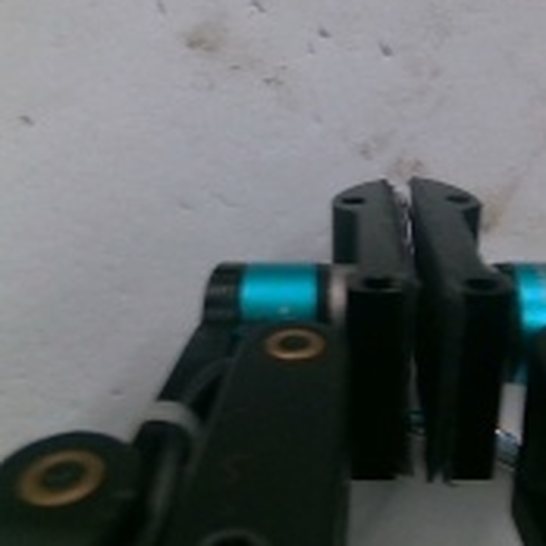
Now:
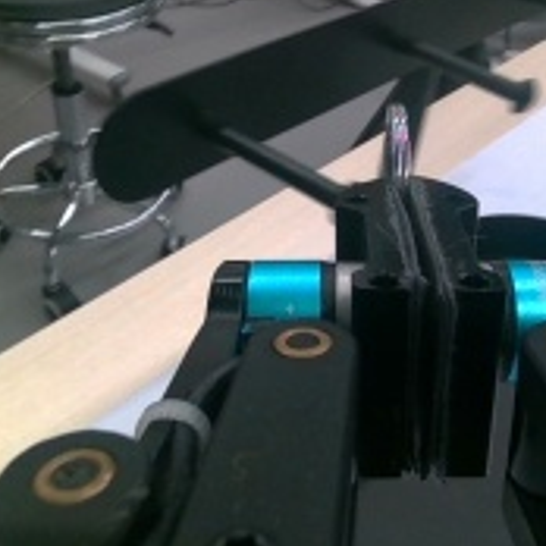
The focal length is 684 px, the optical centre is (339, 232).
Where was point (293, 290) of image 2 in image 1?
moved
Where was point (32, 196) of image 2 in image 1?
out of view
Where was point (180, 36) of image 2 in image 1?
out of view
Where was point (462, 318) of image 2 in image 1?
on the gripper
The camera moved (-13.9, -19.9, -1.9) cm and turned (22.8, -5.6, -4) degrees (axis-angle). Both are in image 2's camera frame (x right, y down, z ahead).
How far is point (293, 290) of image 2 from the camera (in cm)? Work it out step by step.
In image 1: it moved, so can't triangulate
Estimated depth ≈ 9.0 cm
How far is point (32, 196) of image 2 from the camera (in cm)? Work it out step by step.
In image 1: out of view, so can't triangulate
Estimated depth ≈ 134.6 cm
